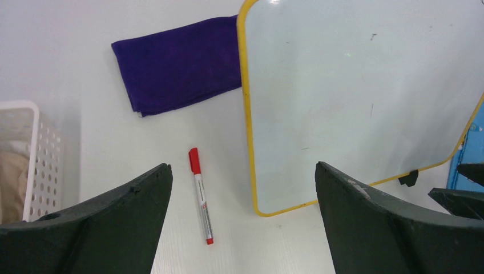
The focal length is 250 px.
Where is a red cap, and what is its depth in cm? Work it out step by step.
Position in the image: (194, 151)
Endpoints: (192, 148), (196, 173)
Span in the image = sqrt((196 - 192)**2 + (173 - 148)**2) = 25 px
Physical span ~ 3.9 cm
Distance from the camera = focal length * physical span / span in the image = 250 * 3.9 / 25 = 39.0 cm
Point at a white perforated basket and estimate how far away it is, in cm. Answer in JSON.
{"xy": [25, 127], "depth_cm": 32.1}
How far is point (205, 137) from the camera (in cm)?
39.9
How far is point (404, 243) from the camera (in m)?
0.065
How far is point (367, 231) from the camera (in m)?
0.085
